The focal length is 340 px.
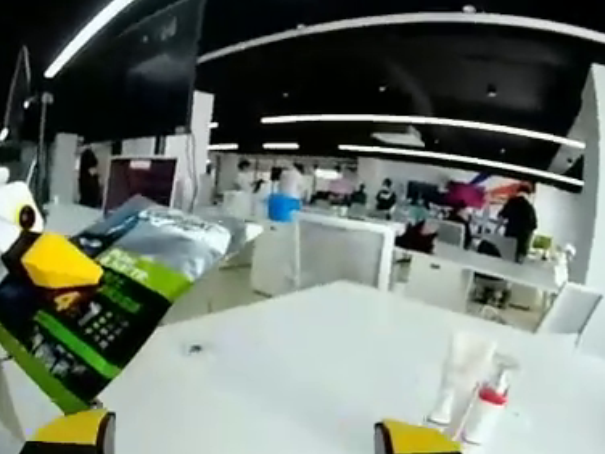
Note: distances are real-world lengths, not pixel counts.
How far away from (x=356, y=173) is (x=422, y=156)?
4.162ft

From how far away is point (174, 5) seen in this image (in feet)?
2.14

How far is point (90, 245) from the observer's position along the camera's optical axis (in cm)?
18.4

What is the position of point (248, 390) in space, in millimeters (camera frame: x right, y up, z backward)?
(-77, -252, -479)

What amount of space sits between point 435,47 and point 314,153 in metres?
3.60

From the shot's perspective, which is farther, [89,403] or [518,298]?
[518,298]

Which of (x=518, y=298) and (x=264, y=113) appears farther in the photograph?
(x=264, y=113)

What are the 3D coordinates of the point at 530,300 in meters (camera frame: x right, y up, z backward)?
(3.063, -0.831, -3.703)

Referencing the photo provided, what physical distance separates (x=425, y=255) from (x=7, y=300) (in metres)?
2.53

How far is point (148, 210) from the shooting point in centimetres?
21.9

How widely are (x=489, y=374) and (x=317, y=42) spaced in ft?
12.13

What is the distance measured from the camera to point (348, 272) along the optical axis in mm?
1402

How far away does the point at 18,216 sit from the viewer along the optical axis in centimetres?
20.1

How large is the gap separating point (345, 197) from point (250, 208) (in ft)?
8.45

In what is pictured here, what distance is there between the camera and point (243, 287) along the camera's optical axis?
11.382 feet

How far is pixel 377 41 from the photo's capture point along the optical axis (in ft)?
10.09

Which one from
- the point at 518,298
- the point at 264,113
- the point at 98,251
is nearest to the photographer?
the point at 98,251

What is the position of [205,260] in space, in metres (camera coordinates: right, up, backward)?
(-0.053, -0.018, -0.180)

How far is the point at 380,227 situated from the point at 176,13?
3.284 ft

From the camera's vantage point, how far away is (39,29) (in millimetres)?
2228

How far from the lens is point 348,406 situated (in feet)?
1.55

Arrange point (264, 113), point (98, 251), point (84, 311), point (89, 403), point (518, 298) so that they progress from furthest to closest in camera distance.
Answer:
point (264, 113) > point (518, 298) > point (98, 251) > point (84, 311) > point (89, 403)

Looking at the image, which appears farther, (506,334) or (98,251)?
(506,334)
